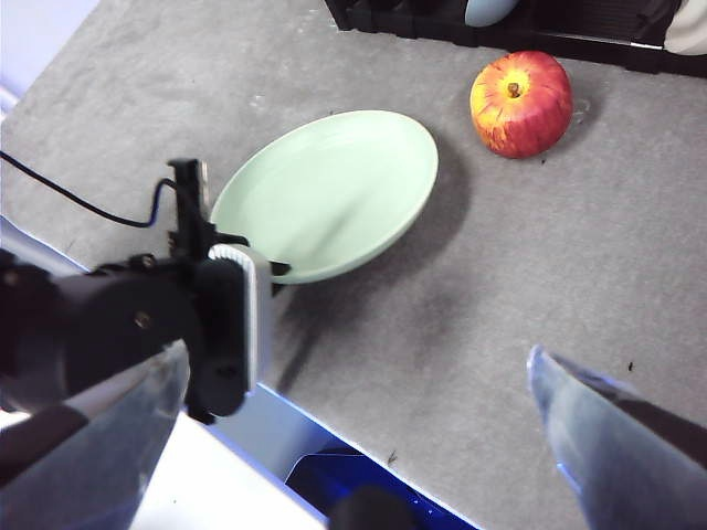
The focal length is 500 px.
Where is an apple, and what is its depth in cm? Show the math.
Pixel: (519, 102)
Opposite edges: (521, 51), (521, 158)
Apparent size = 158 - 51 = 107 px
Physical size ~ 7.4 cm
Distance from the camera = focal length * physical size / apparent size = 500 * 7.4 / 107 = 34.6 cm
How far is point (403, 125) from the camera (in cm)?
41.7
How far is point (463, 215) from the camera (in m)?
0.393
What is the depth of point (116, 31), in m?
0.732
